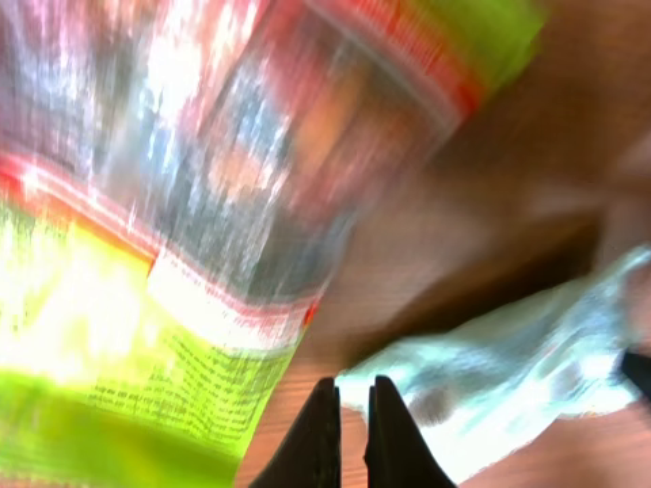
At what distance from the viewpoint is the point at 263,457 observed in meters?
0.194

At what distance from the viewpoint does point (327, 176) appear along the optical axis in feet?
0.414

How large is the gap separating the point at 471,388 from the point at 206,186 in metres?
0.118

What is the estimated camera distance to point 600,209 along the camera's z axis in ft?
0.529

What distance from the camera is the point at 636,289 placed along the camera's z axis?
19.4 cm

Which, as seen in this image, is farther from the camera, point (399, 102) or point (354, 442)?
point (354, 442)

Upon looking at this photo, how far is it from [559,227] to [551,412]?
76 millimetres

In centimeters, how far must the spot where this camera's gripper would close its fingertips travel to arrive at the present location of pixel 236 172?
6.6

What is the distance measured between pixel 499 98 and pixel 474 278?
0.068 meters

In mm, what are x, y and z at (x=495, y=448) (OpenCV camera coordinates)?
(70, 84, 176)

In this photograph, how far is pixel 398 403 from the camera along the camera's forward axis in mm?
80

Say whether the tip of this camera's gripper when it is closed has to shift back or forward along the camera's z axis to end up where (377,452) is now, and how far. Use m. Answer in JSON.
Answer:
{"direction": "back", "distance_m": 0.030}

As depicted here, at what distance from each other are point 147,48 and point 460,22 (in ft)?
0.254

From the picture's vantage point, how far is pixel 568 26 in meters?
0.120

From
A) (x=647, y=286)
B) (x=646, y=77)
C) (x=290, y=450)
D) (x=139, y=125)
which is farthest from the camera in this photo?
(x=647, y=286)

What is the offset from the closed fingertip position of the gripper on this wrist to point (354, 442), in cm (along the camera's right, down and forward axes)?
(0.8, 5.9, 11.0)

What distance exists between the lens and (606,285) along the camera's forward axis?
15.5cm

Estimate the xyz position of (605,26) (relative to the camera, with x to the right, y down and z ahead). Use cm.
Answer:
(8.2, -6.4, 12.2)

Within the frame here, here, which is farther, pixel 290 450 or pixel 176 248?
pixel 176 248

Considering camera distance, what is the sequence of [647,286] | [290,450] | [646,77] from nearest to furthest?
[290,450], [646,77], [647,286]

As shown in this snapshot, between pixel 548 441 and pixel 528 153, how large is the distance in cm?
19.9

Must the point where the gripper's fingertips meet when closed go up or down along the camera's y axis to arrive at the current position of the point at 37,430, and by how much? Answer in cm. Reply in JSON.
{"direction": "down", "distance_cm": 2.6}

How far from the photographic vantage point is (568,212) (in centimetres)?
15.8

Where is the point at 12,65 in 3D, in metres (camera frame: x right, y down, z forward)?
(-0.067, -0.038, 0.098)

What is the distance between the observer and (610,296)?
6.14 inches

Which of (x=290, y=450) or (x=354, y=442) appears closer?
(x=290, y=450)

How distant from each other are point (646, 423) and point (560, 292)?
0.198 m
